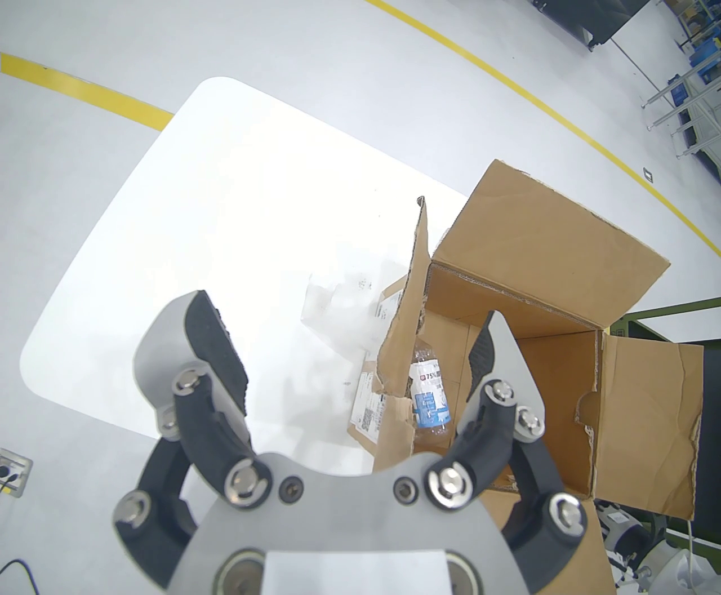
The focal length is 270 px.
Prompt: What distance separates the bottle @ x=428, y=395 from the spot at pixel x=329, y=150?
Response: About 18.2 inches

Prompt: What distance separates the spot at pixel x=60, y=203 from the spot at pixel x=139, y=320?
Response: About 38.5 inches

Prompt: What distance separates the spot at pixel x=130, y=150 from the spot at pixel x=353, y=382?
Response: About 49.2 inches

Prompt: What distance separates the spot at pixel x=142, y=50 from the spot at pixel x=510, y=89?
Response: About 86.3 inches

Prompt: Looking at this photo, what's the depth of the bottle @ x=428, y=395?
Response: About 15.1 inches

